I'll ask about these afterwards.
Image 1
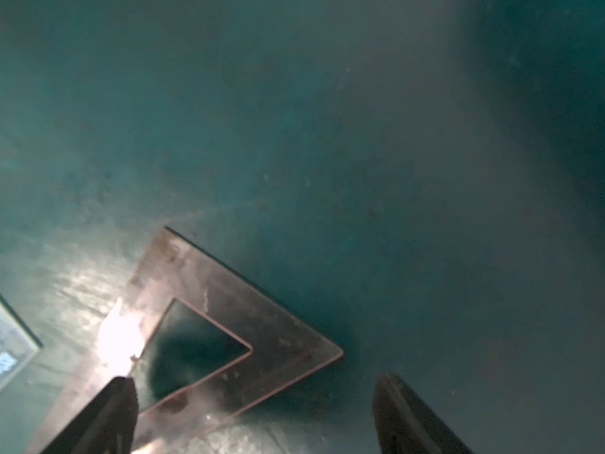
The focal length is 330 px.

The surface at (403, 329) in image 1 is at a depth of 12.6 cm.
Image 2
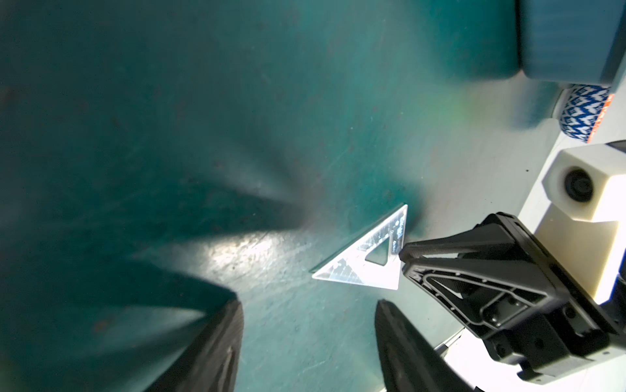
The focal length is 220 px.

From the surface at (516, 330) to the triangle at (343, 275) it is 13.1 cm.
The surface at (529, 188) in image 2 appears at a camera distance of 51.9 cm.
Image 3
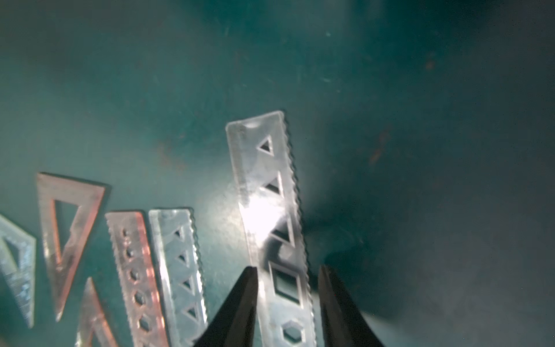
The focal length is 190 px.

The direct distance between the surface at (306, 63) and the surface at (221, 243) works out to 10.0 cm.
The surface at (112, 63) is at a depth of 11.8 cm.
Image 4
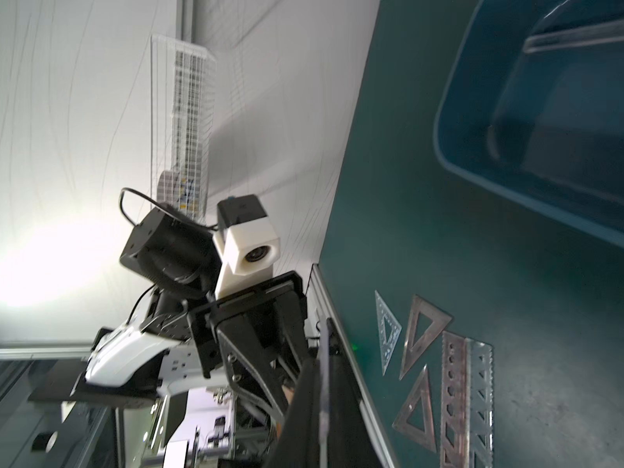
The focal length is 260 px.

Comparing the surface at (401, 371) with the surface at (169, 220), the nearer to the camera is the surface at (169, 220).
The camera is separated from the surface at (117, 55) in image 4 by 50.9 cm.
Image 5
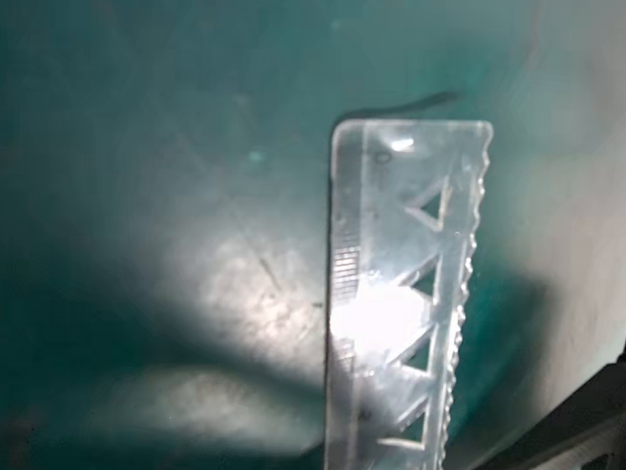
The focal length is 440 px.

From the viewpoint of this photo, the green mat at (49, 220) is 5.2 cm away.
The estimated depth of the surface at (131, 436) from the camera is 6.3 cm.
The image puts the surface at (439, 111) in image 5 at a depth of 7.6 cm.
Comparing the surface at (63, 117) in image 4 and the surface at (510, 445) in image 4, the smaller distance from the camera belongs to the surface at (510, 445) in image 4.
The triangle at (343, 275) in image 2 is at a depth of 13.9 cm.
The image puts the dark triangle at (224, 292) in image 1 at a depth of 11.3 cm.
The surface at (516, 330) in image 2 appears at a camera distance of 15.2 cm.
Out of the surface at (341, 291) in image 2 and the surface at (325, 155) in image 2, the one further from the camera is the surface at (341, 291) in image 2.
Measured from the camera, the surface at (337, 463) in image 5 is 8.5 cm away.
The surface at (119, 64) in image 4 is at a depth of 51.4 cm.
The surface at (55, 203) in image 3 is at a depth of 14.7 cm.
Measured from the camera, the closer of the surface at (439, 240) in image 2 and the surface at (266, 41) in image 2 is the surface at (266, 41) in image 2.
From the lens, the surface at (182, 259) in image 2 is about 7.4 cm away.
